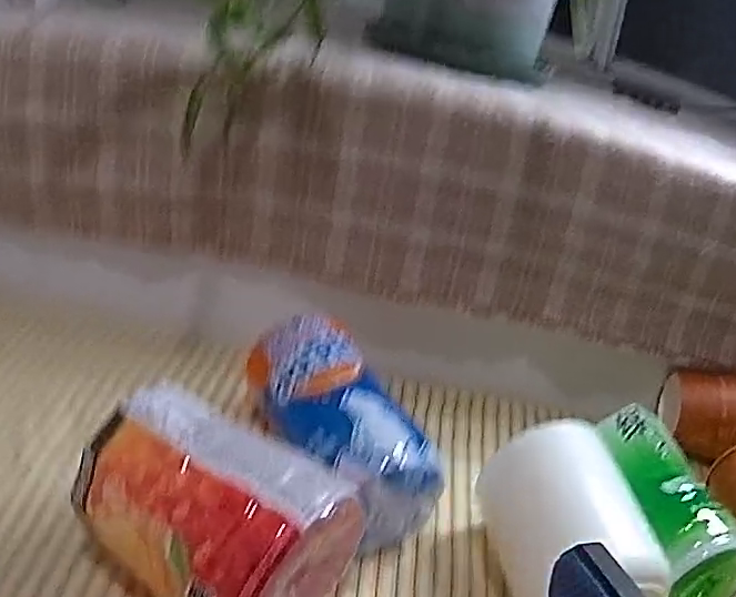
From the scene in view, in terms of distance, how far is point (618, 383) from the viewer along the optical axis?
470 millimetres

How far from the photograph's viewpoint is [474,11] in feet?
1.49

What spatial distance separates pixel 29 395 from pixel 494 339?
0.986 feet

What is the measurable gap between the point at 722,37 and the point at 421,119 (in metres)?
1.01

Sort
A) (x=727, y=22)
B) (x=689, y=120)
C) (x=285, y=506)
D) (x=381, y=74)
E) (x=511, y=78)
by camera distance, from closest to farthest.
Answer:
(x=285, y=506), (x=381, y=74), (x=511, y=78), (x=689, y=120), (x=727, y=22)

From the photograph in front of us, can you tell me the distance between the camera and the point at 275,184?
411 millimetres

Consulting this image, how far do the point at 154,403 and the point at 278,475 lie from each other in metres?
0.06

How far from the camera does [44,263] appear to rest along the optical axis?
43.8cm

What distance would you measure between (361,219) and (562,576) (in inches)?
13.09

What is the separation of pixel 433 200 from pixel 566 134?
0.09m

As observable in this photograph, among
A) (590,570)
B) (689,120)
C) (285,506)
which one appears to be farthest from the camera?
(689,120)

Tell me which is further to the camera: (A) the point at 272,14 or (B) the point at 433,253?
(B) the point at 433,253

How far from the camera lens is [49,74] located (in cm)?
37.7

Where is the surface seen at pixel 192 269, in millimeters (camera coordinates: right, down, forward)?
(-115, -20, 440)

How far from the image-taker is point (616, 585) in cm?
8.9

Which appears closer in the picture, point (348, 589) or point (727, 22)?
point (348, 589)

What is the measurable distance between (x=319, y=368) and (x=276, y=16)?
0.20 m

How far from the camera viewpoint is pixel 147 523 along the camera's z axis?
233 millimetres

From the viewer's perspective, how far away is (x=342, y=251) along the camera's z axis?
428mm

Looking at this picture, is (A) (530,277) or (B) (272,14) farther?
(A) (530,277)

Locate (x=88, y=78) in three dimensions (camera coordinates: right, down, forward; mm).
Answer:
(-166, -139, 379)

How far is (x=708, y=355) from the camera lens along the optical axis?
0.45m

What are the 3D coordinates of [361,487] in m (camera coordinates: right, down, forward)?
(-0.002, 0.083, 0.295)
